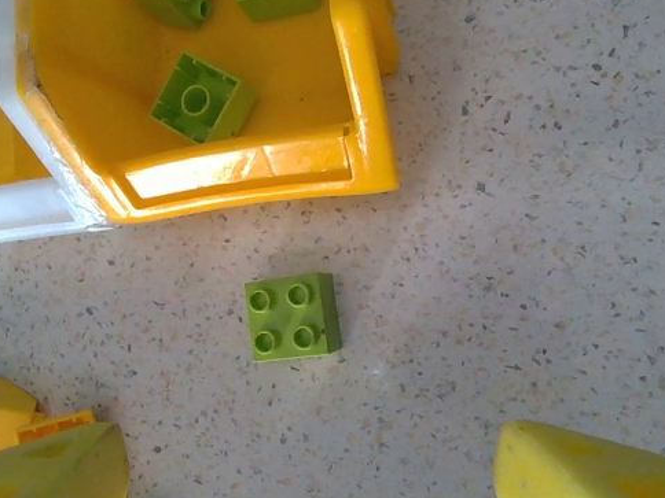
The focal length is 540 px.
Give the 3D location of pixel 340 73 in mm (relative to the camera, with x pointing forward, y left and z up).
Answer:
(225, -3, 73)

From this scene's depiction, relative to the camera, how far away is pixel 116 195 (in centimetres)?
20.5

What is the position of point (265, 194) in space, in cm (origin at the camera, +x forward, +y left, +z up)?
(20.0, 2.5, 2.0)

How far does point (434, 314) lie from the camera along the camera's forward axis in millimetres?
211

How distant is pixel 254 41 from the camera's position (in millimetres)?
237

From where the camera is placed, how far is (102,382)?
0.251 m

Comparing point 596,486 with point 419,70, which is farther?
point 419,70

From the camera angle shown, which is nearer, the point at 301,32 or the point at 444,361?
the point at 444,361

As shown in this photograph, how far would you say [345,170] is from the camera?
189 millimetres

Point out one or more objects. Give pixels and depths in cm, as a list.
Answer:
- yellow-orange bin (362,121): 17.1 cm

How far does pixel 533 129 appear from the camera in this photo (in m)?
0.205

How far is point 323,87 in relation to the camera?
0.227 m

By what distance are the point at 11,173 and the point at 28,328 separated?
0.083m

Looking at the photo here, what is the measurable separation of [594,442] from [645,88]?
0.160 m

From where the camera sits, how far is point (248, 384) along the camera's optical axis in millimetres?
230

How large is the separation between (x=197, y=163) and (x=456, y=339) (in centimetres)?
11.8

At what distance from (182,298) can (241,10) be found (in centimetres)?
13.3
